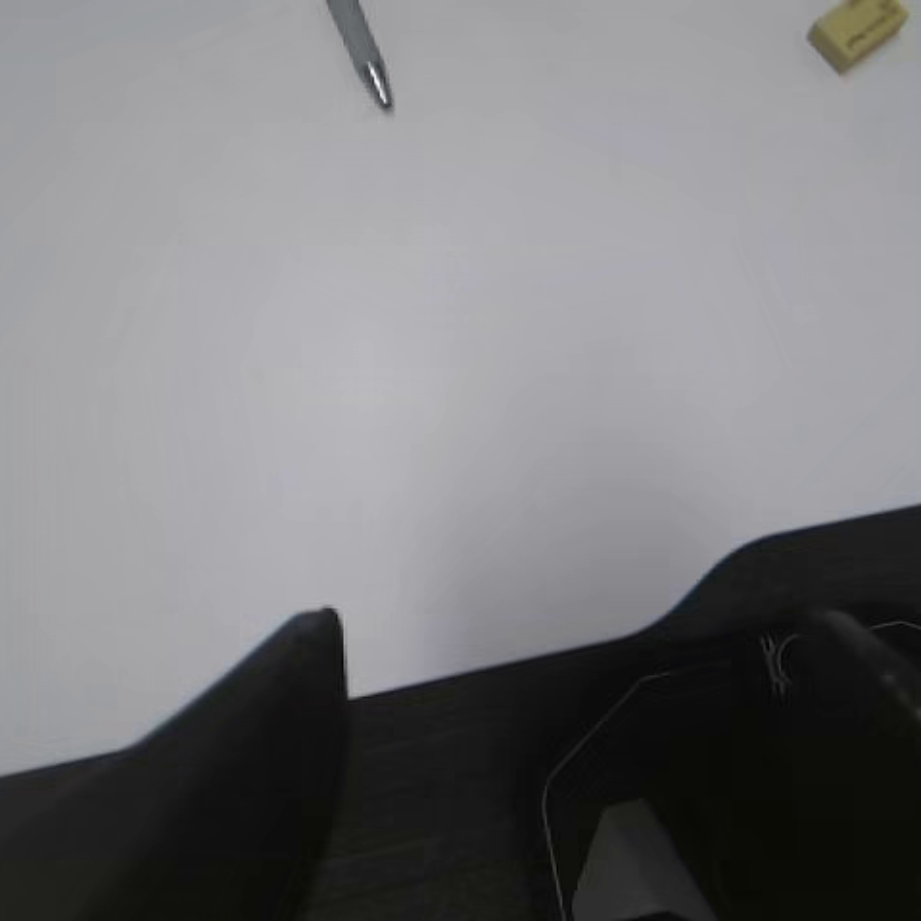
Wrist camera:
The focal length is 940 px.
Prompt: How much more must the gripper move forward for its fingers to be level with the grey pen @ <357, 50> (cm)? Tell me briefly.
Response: Along the tool axis, the grey pen @ <357, 50> sits beyond the tool tip by 28.5 cm.

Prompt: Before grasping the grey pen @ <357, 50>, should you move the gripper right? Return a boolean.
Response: false

